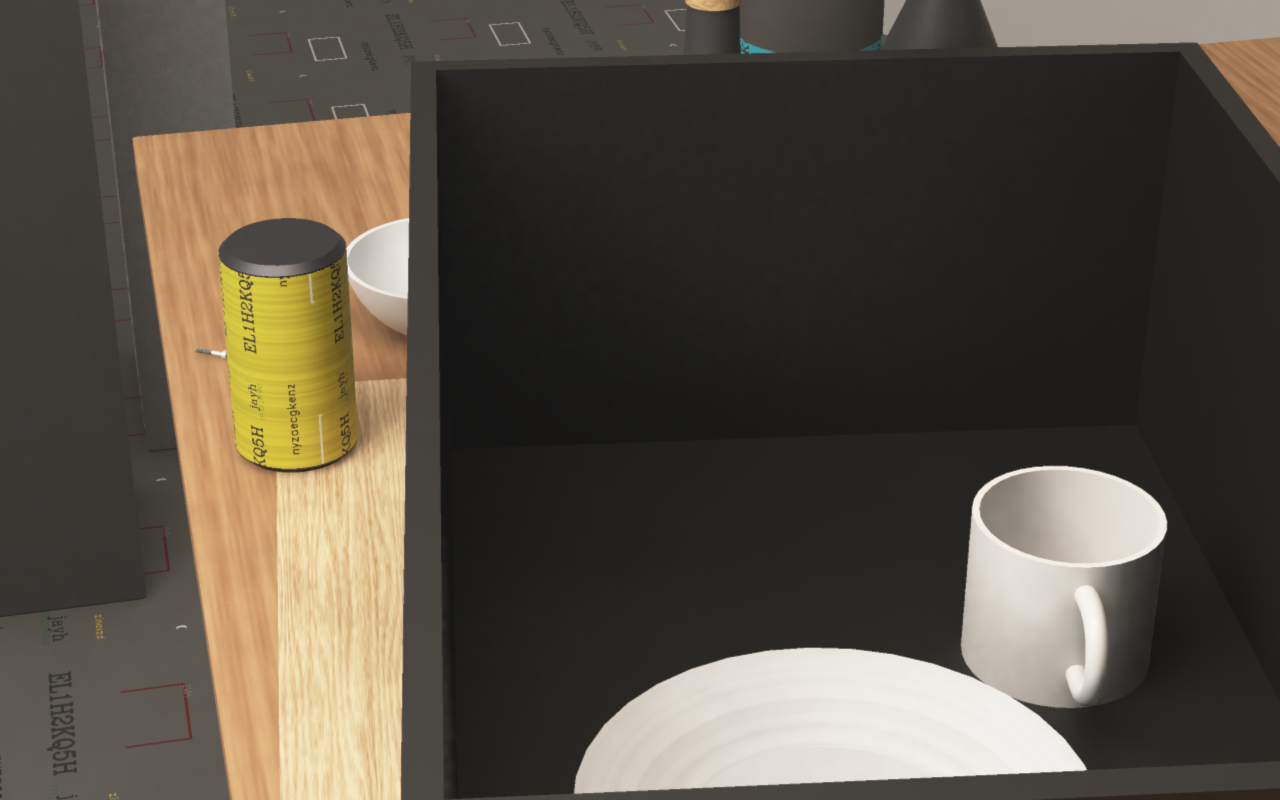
[INFO] the spot at pixel (x=930, y=152) range from camera: 124cm.
[INFO] closer to camera (the mug at pixel (x=1062, y=607) vs the can at pixel (x=289, y=344)): The mug.
[INFO] sensor-to-spot at pixel (x=531, y=52) distance: 413cm.
[INFO] depth at the spot at pixel (x=496, y=49): 414cm.
[INFO] the spot at pixel (x=598, y=486) range from camera: 127cm.
